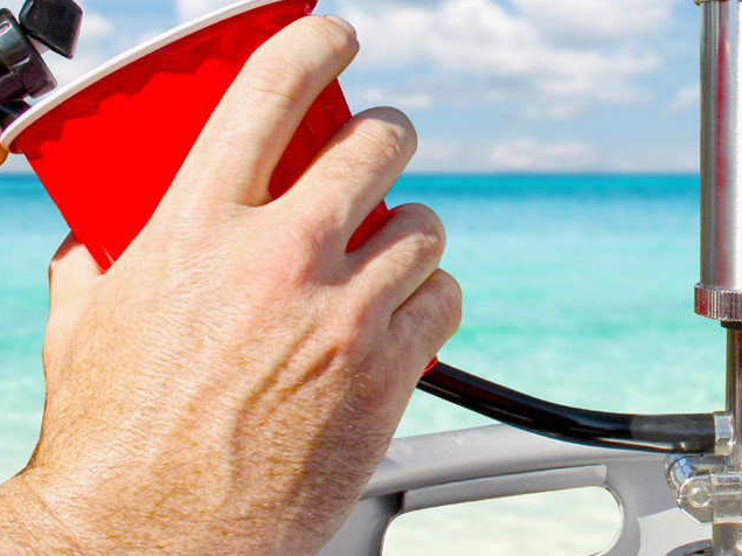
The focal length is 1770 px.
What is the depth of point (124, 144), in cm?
53.6
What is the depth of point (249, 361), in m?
0.518
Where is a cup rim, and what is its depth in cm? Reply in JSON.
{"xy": [143, 50], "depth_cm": 51.5}
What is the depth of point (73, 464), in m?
0.517
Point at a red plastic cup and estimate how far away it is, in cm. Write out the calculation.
Position in the image: (160, 122)
Edge pixels: (39, 178), (318, 0)
Apparent size = sqrt((318 - 39)^2 + (178 - 0)^2) = 331 px
Actual size: about 10.0 cm
Distance from the camera = focal length * actual size / apparent size = 1770 * 10.0 / 331 = 53.5 cm
